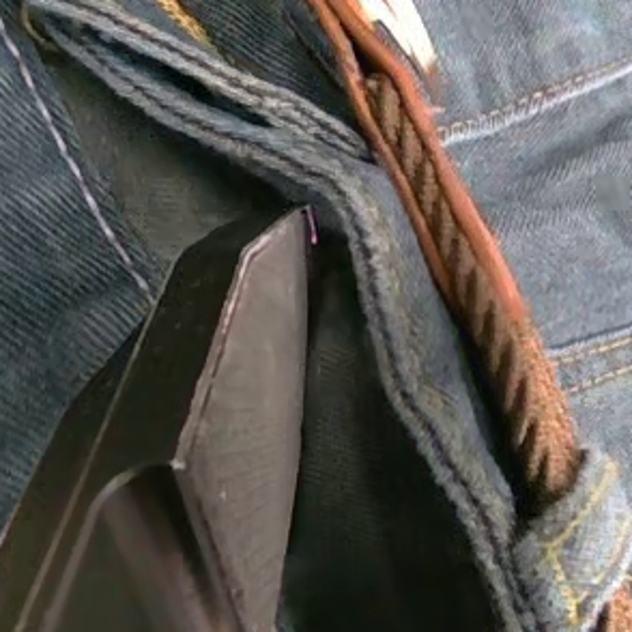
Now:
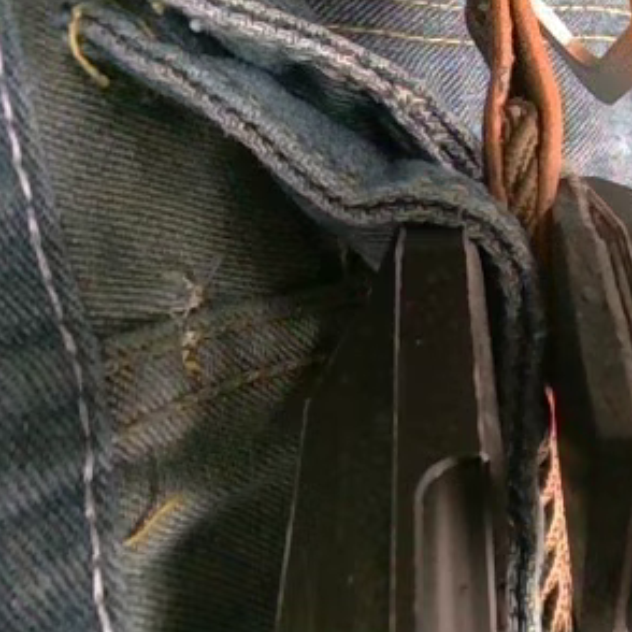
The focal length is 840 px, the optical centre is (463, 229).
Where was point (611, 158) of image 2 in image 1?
[576, 40]
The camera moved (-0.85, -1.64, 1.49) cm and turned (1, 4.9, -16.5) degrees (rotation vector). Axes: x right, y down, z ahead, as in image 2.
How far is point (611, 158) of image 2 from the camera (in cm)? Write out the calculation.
Same point in image 1: (576, 40)
Lens distortion: small
Without the rotation = (576, 40) rotated by (-1, -4.9, 16.5) degrees = (550, 86)
Parallax in y = 86 - 158 = -72 px
Pixels from centre = 86 - 229 = -143 px
Depth = (focal length * move down - pixels from centre * move ahead) / parallax = (840 * (-1.64) - (-143) * 1.49) / (-72) = (-1377.6 - (-213.07)) / (-72) = -1164.53 / (-72) = 16.2 cm
